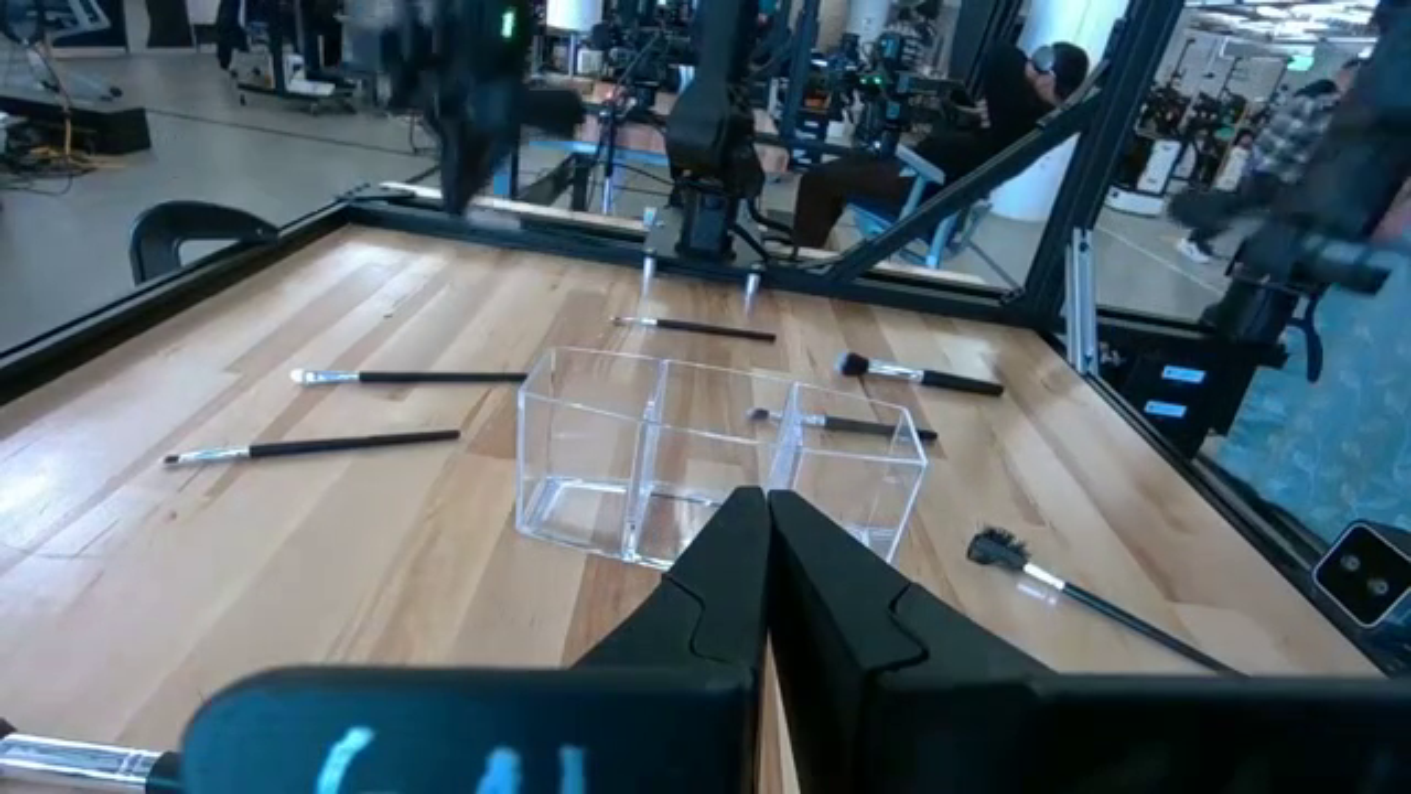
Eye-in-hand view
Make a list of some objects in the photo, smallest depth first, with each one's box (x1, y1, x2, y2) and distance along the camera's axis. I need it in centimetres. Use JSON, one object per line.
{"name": "black makeup brush", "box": [968, 527, 1241, 675], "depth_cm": 38.9}
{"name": "clear plastic organizer", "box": [516, 348, 928, 569], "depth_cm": 42.4}
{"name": "black chair", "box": [130, 201, 280, 285], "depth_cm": 54.9}
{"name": "black makeup brush", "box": [836, 351, 1003, 397], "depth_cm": 58.2}

